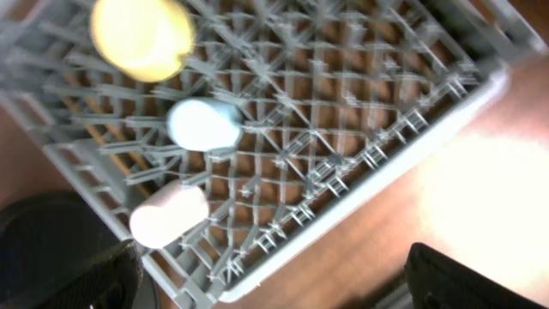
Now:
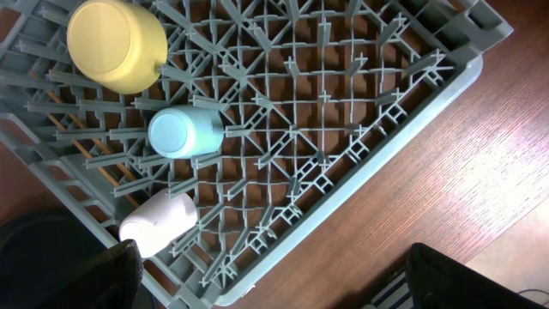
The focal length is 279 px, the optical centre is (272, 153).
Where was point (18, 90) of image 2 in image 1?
[34, 71]
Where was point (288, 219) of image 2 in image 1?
[299, 219]
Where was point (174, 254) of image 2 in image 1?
[183, 246]
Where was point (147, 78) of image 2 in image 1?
[169, 67]
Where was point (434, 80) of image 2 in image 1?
[456, 90]
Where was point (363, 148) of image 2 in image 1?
[379, 153]
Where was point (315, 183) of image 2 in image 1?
[328, 185]
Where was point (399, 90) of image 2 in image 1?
[420, 98]
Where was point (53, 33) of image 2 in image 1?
[73, 15]
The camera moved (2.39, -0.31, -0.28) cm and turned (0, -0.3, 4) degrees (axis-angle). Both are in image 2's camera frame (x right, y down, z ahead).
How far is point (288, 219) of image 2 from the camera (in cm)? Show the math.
In image 1: (299, 219)
Lens distortion: small
With the camera's turn undone = (299, 219) rotated by (0, 0.3, -4) degrees = (305, 217)
Shift in x = 305 - 288 = 17 px
Pixels from centre = 305 - 272 = 33 px
Depth = (focal length * move right - pixels from centre * move ahead) / shift = (279 * 2.39 - 33 * (-0.28)) / 17 = (666.81 - (-9.24)) / 17 = 676.05 / 17 = 39.8 cm
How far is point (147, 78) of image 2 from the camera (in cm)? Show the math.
In image 1: (169, 67)
Lens distortion: small
With the camera's turn undone = (169, 67) rotated by (0, 0.3, -4) degrees = (165, 74)
Shift in x = 165 - 147 = 18 px
Pixels from centre = 165 - 272 = -107 px
Depth = (focal length * move right - pixels from centre * move ahead) / shift = (279 * 2.39 - (-107) * (-0.28)) / 18 = (666.81 - 29.96) / 18 = 636.85 / 18 = 35.4 cm
